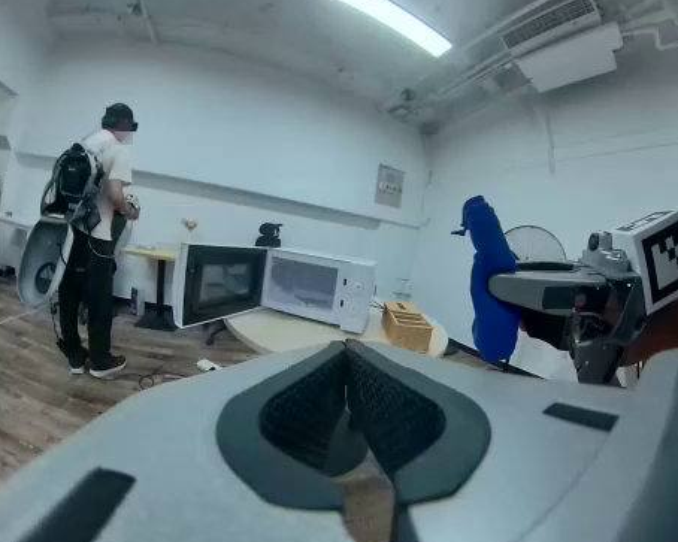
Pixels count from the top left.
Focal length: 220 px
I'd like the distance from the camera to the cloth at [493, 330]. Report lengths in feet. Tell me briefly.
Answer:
The camera is separated from the cloth at [493, 330] by 0.6 feet.
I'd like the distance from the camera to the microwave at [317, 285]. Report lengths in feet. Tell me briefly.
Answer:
The camera is separated from the microwave at [317, 285] by 3.0 feet.
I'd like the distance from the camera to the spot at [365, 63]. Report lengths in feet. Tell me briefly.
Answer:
The camera is separated from the spot at [365, 63] by 6.2 feet.
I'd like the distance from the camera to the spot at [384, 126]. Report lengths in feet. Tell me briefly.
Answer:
The camera is separated from the spot at [384, 126] by 9.0 feet.
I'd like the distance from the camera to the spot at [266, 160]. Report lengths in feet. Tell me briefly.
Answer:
The camera is separated from the spot at [266, 160] by 7.5 feet.
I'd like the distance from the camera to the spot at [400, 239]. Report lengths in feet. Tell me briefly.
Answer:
The camera is separated from the spot at [400, 239] by 10.7 feet.
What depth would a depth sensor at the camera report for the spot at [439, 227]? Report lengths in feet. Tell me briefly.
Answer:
In camera coordinates, the spot at [439, 227] has a depth of 9.7 feet.
